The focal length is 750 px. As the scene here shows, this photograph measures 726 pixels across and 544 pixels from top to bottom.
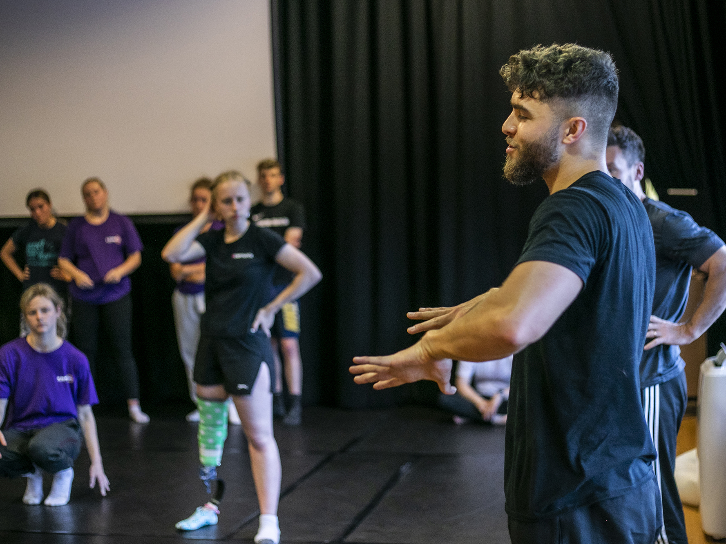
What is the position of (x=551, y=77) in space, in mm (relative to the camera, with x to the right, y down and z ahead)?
(292, -301, 1170)

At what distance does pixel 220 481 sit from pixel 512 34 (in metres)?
3.05

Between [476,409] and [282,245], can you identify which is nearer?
[282,245]

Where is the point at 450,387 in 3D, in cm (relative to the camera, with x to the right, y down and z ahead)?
(14, 19, 125)

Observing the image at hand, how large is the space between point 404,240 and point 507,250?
641 millimetres

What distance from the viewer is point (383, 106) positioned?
4688 mm

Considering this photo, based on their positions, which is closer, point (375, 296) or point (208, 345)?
point (208, 345)

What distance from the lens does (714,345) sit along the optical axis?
13.6ft

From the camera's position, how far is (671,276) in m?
2.11

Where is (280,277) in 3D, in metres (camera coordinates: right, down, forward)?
(-0.48, 0.03, 4.35)

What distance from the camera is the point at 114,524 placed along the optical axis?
2852 mm

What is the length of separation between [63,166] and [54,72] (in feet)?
2.08

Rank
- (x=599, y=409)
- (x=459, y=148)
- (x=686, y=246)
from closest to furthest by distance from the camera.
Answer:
(x=599, y=409) → (x=686, y=246) → (x=459, y=148)

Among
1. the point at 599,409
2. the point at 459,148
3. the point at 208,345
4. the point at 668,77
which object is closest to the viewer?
the point at 599,409

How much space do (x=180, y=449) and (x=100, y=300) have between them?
1149 mm

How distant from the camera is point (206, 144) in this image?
485cm

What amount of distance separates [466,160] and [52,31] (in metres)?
2.87

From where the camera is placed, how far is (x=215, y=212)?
9.20 ft

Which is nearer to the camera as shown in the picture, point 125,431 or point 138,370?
point 125,431

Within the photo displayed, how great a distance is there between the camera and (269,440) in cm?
257

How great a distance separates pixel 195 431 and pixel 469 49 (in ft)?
9.06

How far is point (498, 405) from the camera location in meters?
4.23

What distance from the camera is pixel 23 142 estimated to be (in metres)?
5.03
